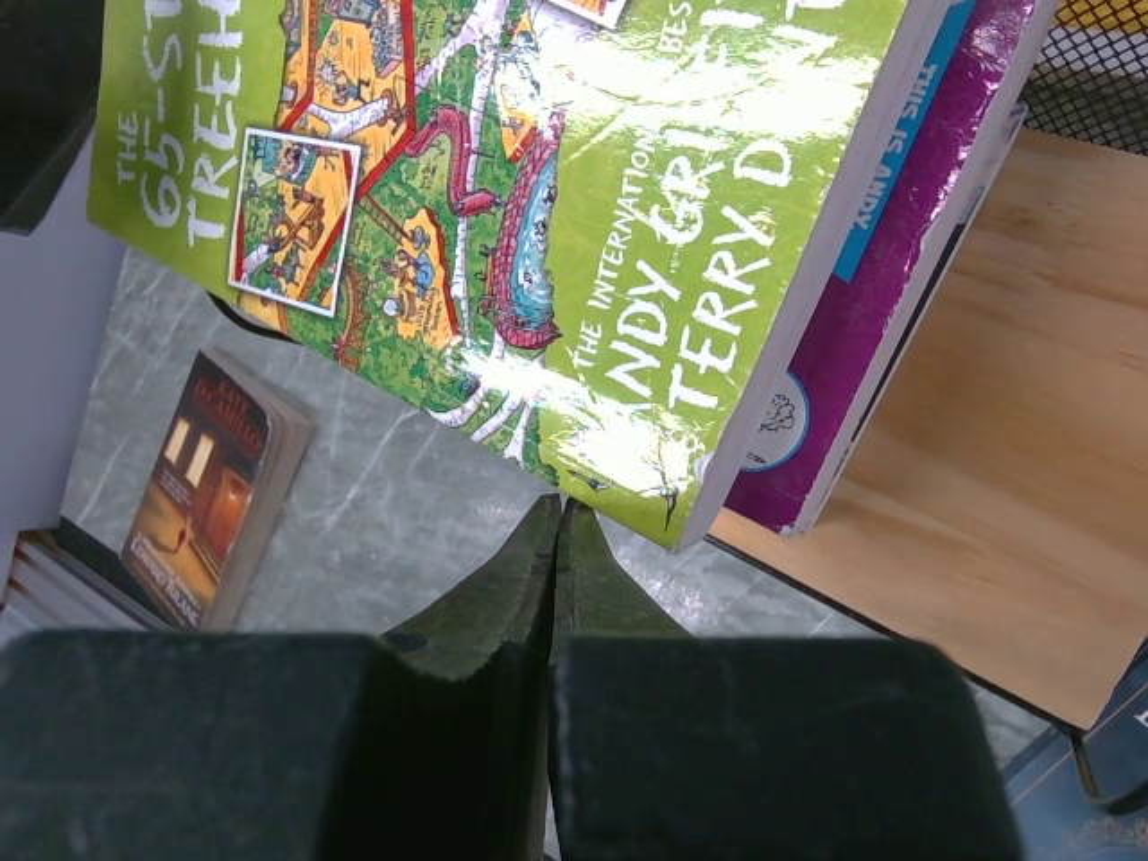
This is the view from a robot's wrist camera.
[request] which is nearer, the brown book @ column 237, row 438 or the purple book @ column 863, row 323
Answer in a sentence.
[reply] Pretty sure it's the purple book.
[request] Next: overall length of the brown book @ column 237, row 438. Roughly is fine. Answer in a sentence.
[reply] It measures roughly 0.20m.
[request] depth from camera for the green book @ column 556, row 219
Roughly is fine. Tell me briefly.
[reply] Around 0.13m.
